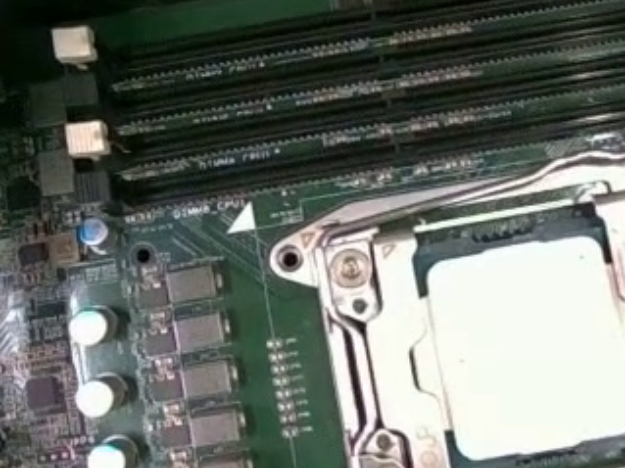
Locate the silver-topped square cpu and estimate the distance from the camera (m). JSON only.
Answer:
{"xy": [529, 347], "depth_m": 0.161}

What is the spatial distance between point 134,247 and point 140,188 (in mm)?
13

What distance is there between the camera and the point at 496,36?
0.176 metres

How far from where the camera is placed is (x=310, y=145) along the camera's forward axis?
17.5 centimetres

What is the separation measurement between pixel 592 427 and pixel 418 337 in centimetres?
4.1

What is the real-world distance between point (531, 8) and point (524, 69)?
14 millimetres

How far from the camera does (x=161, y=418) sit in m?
0.170

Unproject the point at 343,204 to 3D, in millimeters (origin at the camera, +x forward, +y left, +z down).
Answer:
(173, -7, -6)

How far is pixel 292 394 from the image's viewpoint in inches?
6.68

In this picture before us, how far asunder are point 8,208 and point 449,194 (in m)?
0.099

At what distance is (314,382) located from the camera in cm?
17.0

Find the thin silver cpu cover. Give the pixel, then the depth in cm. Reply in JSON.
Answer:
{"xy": [383, 376], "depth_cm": 16.4}

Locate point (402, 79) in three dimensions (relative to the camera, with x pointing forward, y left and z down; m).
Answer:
(0.176, -0.021, -0.035)

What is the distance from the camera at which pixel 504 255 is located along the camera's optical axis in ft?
0.537

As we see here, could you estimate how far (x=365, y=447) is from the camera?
0.538ft

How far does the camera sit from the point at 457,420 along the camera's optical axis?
0.528ft
